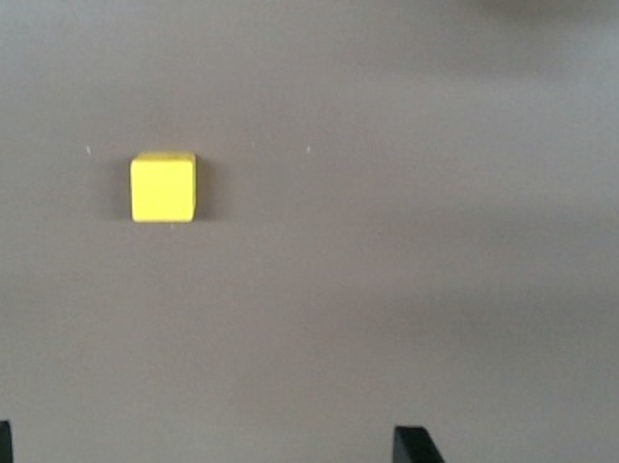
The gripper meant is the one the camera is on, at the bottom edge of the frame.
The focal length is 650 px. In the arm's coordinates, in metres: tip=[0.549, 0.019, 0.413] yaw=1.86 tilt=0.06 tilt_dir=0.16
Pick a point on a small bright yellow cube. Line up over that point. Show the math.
Small bright yellow cube: pixel (164, 178)
Going straight down, the gripper lands at: (238, 190)
Error right in the image ≈ -0.058 m
Error up in the image ≈ 0.019 m
Image right, in the arm's axes = (cos(yaw), sin(yaw)) = (cos(1.86), sin(1.86)) = (-0.285, 0.958)
Image up, in the arm's axes = (-sin(yaw), cos(yaw)) = (-0.958, -0.285)
Move = error right * image right + error up * image up = -0.058 * (-0.285, 0.958) + 0.019 * (-0.958, -0.285) = (-0.002, -0.061) m
Goal = tip + move = (0.549, 0.019) + (-0.002, -0.061) = (0.547, -0.042) m
Length of the move = sqrt((-0.002)^2 + (-0.061)^2) = 0.061 m
Lined up already (within 0.02 m)? 0.061 >= 0.02, so no
